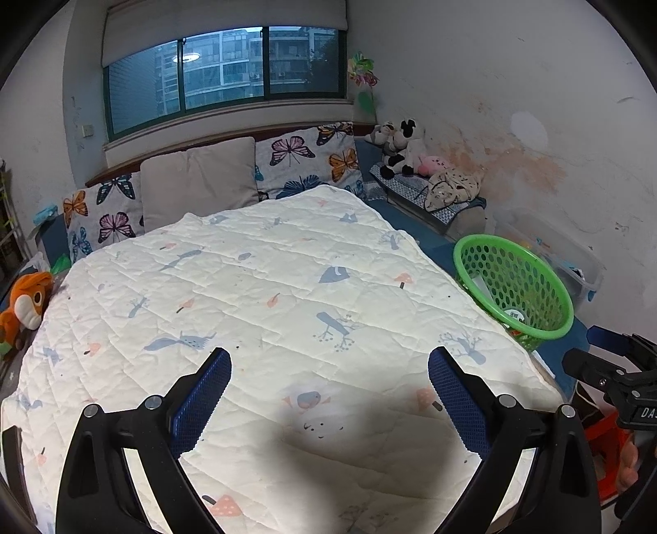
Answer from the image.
What's the z-distance of the point at (437, 409) from the camera, in m? Answer: approximately 0.199 meters
checking depth order, the point at (455, 158) or the point at (350, 208) nearer the camera? Answer: the point at (350, 208)
Any idea how far the point at (312, 119) is from the point at (198, 209), in m? Answer: approximately 1.299 meters
Please tell me the depth of the point at (224, 77) as seen from the camera. I need it in m. Answer: approximately 1.381 meters
Could you check if the point at (198, 209) is closer to the camera than 1.5 meters? Answer yes or no. Answer: yes
Let me know the depth of the point at (246, 103). I need it in m. Answer: approximately 1.536 meters
What's the depth of the point at (312, 119) in this frame, in m? Answer: approximately 1.736 meters
